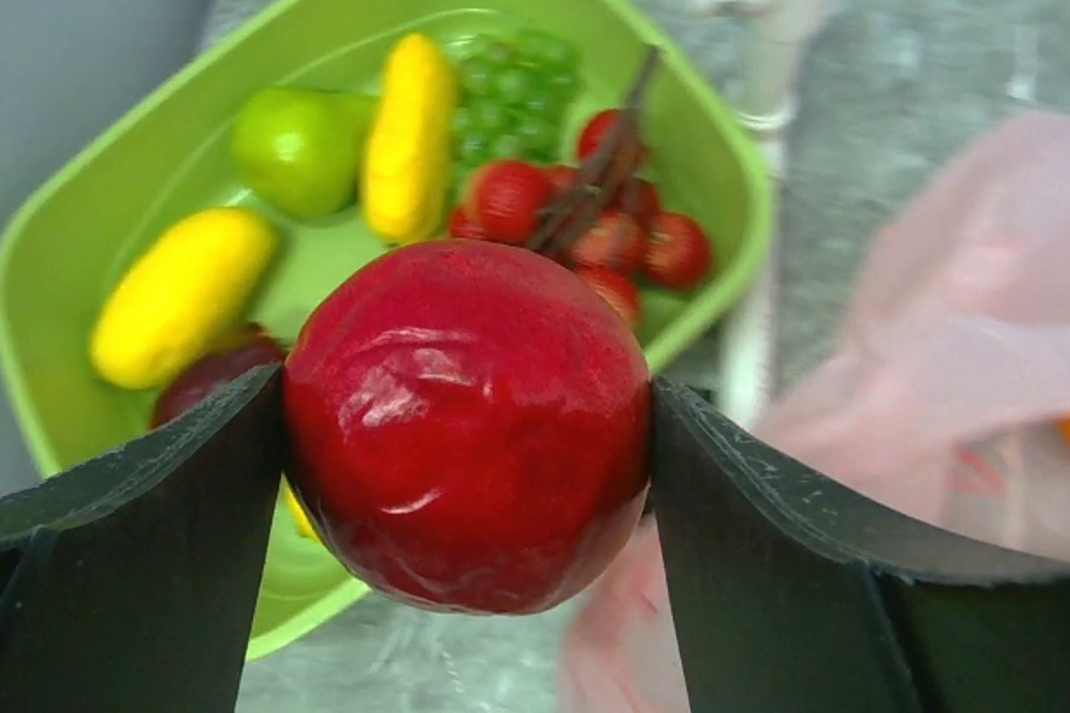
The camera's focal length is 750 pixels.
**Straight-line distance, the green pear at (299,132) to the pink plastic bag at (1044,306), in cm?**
34.7 centimetres

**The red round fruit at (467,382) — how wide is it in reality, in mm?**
62 millimetres

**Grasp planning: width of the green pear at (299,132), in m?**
0.069 metres

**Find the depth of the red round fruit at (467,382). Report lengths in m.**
0.116 metres

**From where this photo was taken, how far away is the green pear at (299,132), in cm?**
40.1 centimetres

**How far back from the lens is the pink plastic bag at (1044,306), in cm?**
27.4 centimetres

